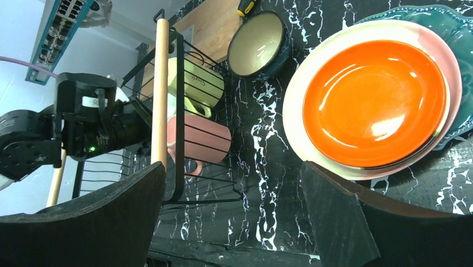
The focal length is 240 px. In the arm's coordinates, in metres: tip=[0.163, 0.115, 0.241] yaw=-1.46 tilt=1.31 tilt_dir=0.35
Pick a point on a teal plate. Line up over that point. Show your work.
Teal plate: at (446, 16)
Going straight down, the gripper lands at: (355, 194)
Gap right in the picture ≈ 0.138 m
Gap up in the picture ≈ 0.186 m
Picture right, in the arm's axes = (cos(yaw), sin(yaw)) = (cos(-1.46), sin(-1.46)) = (0.111, -0.994)
Picture up, in the arm's axes = (-sin(yaw), cos(yaw)) = (0.994, 0.111)
Move = gap right · picture right + gap up · picture up = 0.138 · (0.111, -0.994) + 0.186 · (0.994, 0.111) = (0.200, -0.117) m
Target = tip + move = (0.163, 0.115) + (0.200, -0.117) = (0.363, -0.002) m
Length of the move = √(0.200² + (-0.117)²) = 0.232 m
Lined up before the move (within 0.02 m)? 0.232 ≥ 0.02, so no
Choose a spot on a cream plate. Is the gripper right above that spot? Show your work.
Cream plate: at (295, 111)
Going straight down, the gripper lands at: (355, 194)
Gap right in the picture ≈ -0.055 m
Gap up in the picture ≈ 0.125 m
Picture right, in the arm's axes = (cos(yaw), sin(yaw)) = (cos(-1.46), sin(-1.46)) = (0.111, -0.994)
Picture up, in the arm's axes = (-sin(yaw), cos(yaw)) = (0.994, 0.111)
Move = gap right · picture right + gap up · picture up = -0.055 · (0.111, -0.994) + 0.125 · (0.994, 0.111) = (0.118, 0.069) m
Target = tip + move = (0.163, 0.115) + (0.118, 0.069) = (0.281, 0.184) m
Length of the move = √(0.118² + 0.069²) = 0.137 m
Lined up (within 0.02 m)? 0.137 ≥ 0.02, so no
